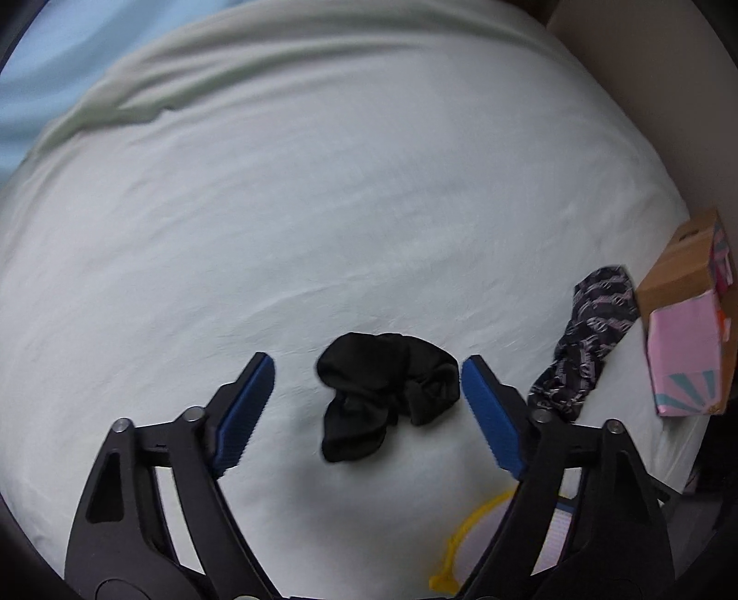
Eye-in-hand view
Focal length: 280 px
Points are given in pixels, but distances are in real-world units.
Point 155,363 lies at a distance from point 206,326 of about 39 millimetres.
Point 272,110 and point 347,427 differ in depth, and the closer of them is point 347,427.
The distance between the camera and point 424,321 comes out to 145 millimetres.
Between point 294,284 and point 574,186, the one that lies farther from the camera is point 574,186.
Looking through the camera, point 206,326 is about 129 millimetres away.
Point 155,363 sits 120 millimetres from the camera.
